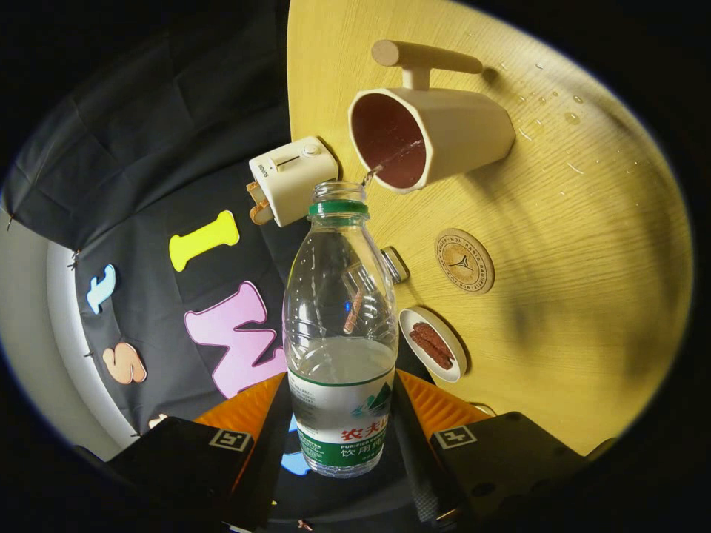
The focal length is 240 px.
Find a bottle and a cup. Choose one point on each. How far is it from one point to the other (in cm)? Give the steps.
Bottle: pixel (340, 326), depth ≈ 10.2 cm
Cup: pixel (431, 137), depth ≈ 9.0 cm
Difference across the image ≈ 10.7 cm
Depth difference = 10.2 − 9.0 = 1.2 cm
Distance = √(difference across the image² + depth difference²) = √(10.7² + 1.2²) = 10.8 cm
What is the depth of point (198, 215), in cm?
73.5
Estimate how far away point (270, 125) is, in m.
0.735
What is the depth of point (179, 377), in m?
0.593
